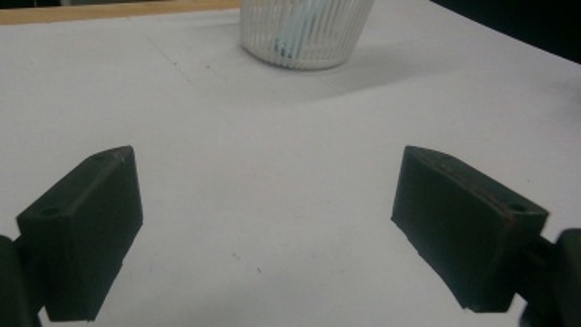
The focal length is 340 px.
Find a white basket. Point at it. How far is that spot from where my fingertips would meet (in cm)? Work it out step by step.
Where the fingertips would meet: pixel (266, 174), depth ≈ 10.8 cm
White basket: pixel (306, 32), depth ≈ 30.9 cm
Forward = object depth − fingertip depth = 30.9 − 10.8 = 20.1 cm
Right of the fingertips ≈ 4.6 cm
Down from the fingertips ≈ -13.8 cm
Straight-line distance = √(forward² + right² + down²) = √(20.1² + 4.6² + (-13.8)²) = 24.8 cm
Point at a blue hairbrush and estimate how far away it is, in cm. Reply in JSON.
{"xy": [288, 41], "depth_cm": 31.6}
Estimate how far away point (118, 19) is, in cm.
36.7
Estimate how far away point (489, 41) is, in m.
0.514
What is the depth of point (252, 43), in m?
0.333
